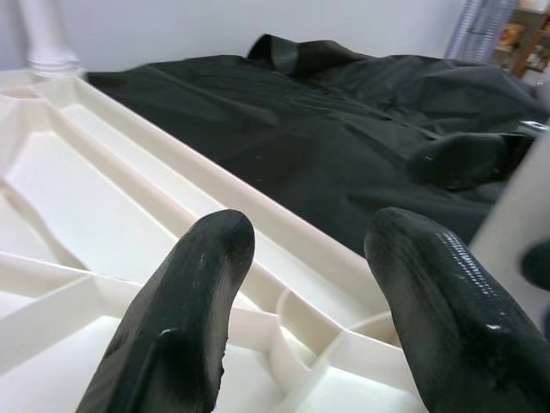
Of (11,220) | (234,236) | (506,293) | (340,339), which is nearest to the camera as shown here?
(506,293)

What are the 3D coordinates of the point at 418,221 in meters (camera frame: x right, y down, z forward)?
(0.034, 0.004, 0.084)

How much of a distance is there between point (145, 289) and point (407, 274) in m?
0.053

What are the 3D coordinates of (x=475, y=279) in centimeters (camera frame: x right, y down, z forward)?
(3.6, 1.3, 6.3)

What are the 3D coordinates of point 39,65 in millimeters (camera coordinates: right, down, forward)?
(-290, -171, 422)

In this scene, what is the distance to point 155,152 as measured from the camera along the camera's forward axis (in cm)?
33.6

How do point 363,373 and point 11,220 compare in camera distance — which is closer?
point 363,373

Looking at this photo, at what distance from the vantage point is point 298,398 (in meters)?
0.147

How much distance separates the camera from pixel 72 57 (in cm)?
43.7

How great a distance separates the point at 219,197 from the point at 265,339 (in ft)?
0.480

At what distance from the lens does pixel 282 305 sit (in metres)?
0.190

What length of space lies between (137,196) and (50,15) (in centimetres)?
31.4

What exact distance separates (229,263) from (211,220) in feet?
0.049

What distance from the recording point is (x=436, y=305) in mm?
63

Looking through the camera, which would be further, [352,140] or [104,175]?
[352,140]

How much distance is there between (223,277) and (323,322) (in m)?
0.116

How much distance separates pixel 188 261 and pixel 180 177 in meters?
0.259

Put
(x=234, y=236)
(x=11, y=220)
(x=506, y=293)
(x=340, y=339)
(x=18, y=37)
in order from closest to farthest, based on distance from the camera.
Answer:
(x=506, y=293), (x=234, y=236), (x=340, y=339), (x=11, y=220), (x=18, y=37)

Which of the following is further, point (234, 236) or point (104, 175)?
point (104, 175)

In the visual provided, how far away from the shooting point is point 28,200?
25.1 centimetres

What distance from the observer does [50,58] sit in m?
0.423

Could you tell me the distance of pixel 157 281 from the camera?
0.217ft

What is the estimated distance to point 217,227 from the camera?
84 millimetres
